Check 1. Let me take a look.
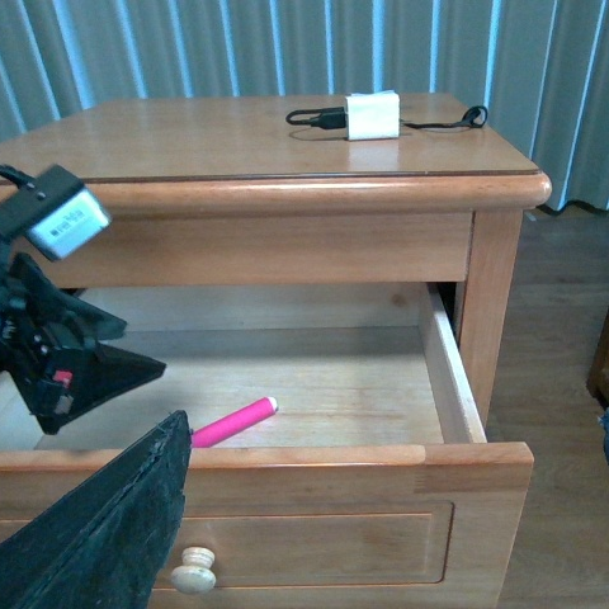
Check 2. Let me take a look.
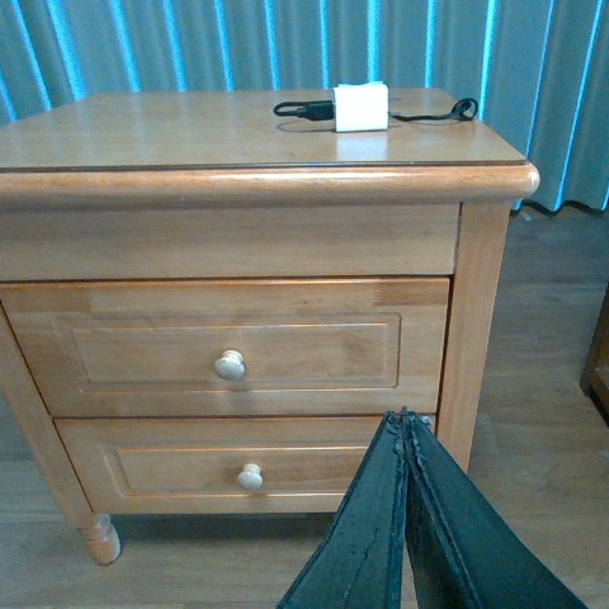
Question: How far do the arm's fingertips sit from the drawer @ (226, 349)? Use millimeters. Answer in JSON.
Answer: {"result_mm": 362}

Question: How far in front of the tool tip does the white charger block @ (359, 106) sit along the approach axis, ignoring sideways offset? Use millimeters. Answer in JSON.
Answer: {"result_mm": 393}

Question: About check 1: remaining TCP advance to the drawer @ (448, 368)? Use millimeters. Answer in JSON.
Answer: {"result_mm": 231}

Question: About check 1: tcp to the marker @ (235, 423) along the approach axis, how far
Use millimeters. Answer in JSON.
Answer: {"result_mm": 238}

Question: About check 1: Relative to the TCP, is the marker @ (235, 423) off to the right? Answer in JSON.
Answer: {"result": false}

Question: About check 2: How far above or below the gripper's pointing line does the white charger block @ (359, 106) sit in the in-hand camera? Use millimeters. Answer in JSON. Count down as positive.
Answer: {"down_mm": -3}

